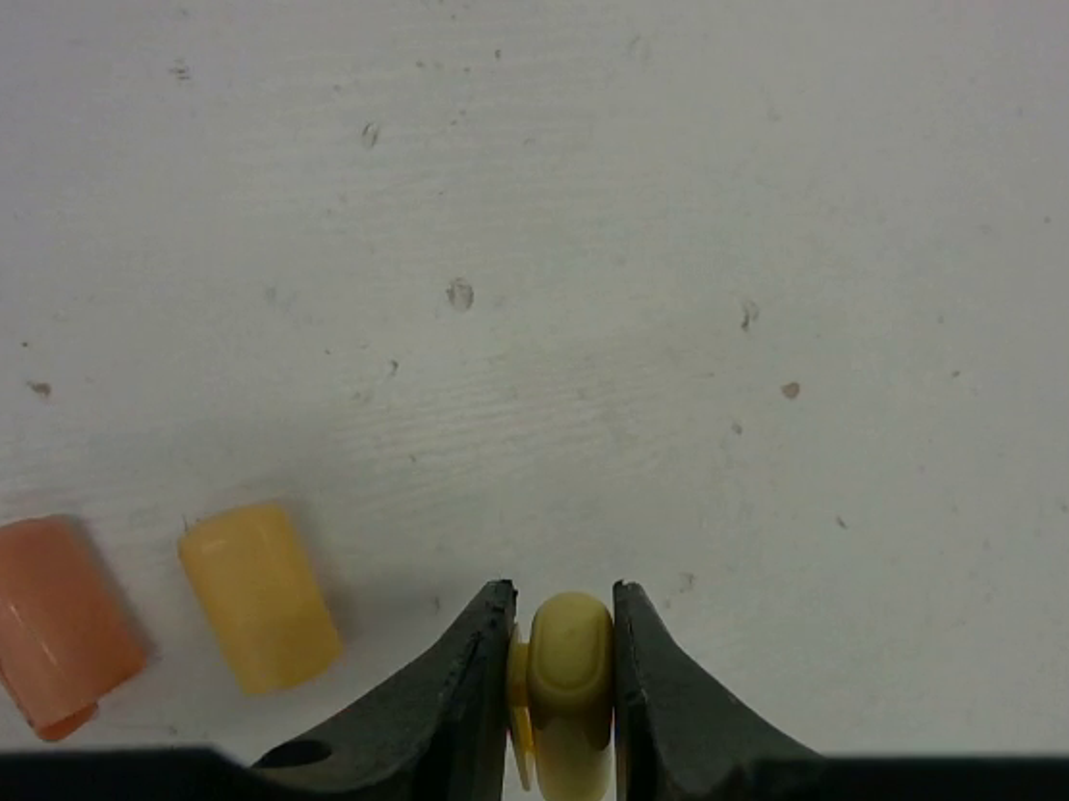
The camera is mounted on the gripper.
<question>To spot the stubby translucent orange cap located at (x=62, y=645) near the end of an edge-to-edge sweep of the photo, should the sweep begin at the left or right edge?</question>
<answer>right</answer>
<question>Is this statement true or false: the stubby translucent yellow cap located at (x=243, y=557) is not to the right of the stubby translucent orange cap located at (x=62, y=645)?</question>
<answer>false</answer>
